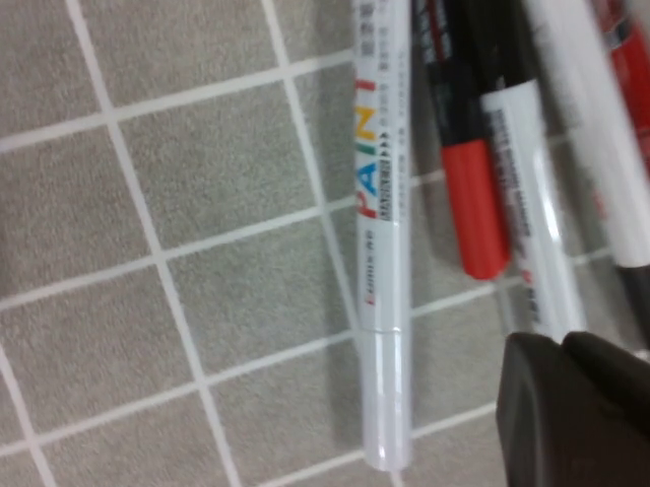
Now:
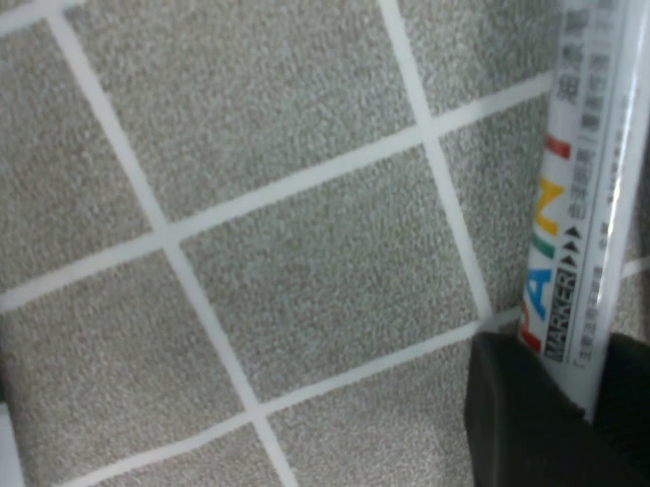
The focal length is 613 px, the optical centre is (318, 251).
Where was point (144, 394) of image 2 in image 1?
[79, 232]
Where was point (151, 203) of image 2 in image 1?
[102, 94]
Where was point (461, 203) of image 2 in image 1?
[306, 123]
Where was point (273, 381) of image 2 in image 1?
[173, 235]
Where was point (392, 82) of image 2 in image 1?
[264, 38]
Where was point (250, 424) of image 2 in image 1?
[153, 266]
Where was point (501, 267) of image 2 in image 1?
[331, 170]
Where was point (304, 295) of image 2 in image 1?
[199, 173]
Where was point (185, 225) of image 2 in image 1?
[123, 112]
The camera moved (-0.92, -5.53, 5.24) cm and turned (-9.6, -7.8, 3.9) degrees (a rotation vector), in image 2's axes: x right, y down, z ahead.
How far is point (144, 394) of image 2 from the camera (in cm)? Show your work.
Match in image 1: (79, 232)
Lens distortion: small
Without the rotation = (79, 232) rotated by (9.6, 7.8, -3.9) degrees = (164, 144)
Shift in y = 144 - 394 = -250 px
Pixels from centre = 144 - 251 = -107 px
Depth = (focal length * move down - pixels from centre * move ahead) / shift = (613 * (-5.53) - (-107) * 5.24) / (-250) = (-3389.89 - (-560.68)) / (-250) = -2829.21 / (-250) = 11.3 cm
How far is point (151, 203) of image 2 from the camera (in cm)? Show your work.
Match in image 1: (102, 94)
Lens distortion: small
Without the rotation = (102, 94) rotated by (9.6, 7.8, -3.9) degrees = (169, 0)
Shift in y = 0 - 203 = -203 px
Pixels from centre = 0 - 251 = -251 px
Depth = (focal length * move down - pixels from centre * move ahead) / shift = (613 * (-5.53) - (-251) * 5.24) / (-203) = (-3389.89 - (-1315.24)) / (-203) = -2074.65 / (-203) = 10.2 cm
